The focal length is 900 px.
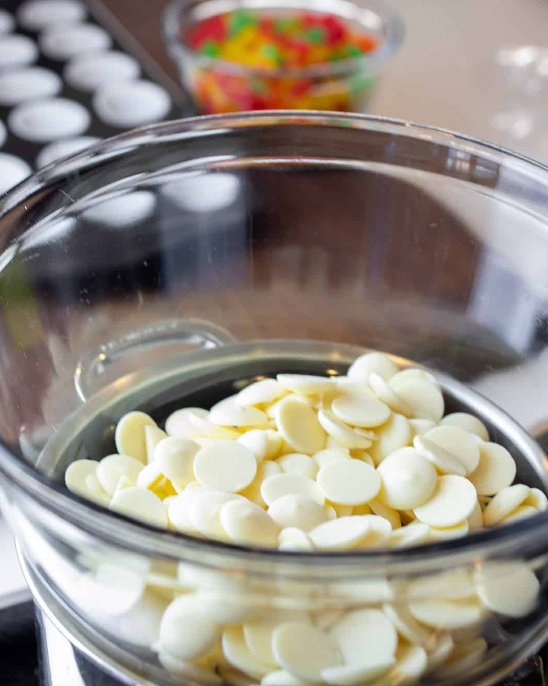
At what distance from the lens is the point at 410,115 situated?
1038mm

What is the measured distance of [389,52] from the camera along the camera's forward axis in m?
0.96

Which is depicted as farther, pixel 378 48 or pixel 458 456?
pixel 378 48

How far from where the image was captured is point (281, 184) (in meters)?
0.55

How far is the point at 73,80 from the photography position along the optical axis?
1.03m

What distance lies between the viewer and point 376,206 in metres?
0.55

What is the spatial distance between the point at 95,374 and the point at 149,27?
31.1 inches

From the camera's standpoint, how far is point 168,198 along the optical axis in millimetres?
538

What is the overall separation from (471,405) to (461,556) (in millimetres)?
223

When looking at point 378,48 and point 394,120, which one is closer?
point 394,120

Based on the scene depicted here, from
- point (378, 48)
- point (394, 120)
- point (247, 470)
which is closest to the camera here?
point (247, 470)

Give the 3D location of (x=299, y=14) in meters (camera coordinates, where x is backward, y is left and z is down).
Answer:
(-1.13, -0.03, -0.41)

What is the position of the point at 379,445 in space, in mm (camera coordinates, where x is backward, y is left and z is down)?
(-450, -52, 51)

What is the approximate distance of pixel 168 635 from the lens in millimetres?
342

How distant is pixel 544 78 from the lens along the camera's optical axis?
1.12 m

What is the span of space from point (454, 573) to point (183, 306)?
284 mm

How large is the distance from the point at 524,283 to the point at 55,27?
836 millimetres

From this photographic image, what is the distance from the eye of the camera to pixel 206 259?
55 centimetres

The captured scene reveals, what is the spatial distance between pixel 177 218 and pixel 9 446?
0.23 meters

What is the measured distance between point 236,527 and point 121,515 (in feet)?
0.29

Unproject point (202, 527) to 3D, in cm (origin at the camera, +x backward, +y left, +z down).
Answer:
(-38, 3, 8)

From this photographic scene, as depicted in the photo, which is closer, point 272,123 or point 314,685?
point 314,685

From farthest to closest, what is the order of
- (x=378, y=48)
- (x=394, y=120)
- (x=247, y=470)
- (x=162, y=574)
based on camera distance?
(x=378, y=48), (x=394, y=120), (x=247, y=470), (x=162, y=574)
